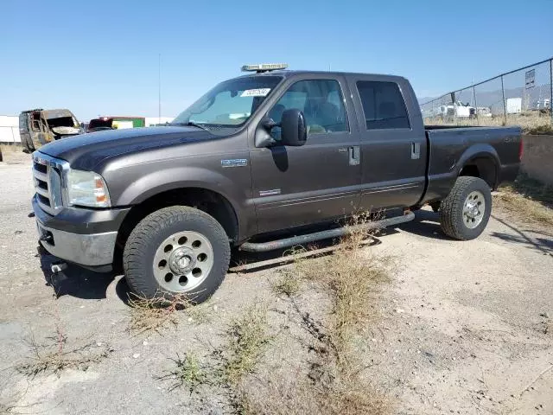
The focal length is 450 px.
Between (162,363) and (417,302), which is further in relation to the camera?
(417,302)

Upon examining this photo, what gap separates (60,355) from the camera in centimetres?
292

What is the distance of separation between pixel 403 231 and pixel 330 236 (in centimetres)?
211

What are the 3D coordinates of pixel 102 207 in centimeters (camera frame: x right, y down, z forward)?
(-126, 0, 323)

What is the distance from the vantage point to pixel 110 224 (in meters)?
3.24

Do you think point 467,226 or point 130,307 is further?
point 467,226

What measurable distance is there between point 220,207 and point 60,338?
63.4 inches

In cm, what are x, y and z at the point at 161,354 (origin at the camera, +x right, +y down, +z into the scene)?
(-78, 99, 300)

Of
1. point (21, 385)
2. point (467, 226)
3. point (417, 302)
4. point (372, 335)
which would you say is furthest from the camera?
point (467, 226)

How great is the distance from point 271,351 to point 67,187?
1.88m

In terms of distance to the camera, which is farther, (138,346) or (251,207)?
(251,207)

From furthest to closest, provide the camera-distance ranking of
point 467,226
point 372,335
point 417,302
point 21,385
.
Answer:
point 467,226
point 417,302
point 372,335
point 21,385

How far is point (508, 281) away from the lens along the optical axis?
172 inches

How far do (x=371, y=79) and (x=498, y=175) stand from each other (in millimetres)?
2399

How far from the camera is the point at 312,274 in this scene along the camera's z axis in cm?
427

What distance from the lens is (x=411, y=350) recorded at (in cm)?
307

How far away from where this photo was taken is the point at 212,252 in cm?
368

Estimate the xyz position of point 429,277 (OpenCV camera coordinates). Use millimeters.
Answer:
(1529, 702, 4445)

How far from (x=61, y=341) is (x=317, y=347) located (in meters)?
1.79

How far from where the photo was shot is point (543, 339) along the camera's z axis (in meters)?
3.25

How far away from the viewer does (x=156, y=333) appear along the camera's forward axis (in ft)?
10.7

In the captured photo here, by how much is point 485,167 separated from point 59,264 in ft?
17.2

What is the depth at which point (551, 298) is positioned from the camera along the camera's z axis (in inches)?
155
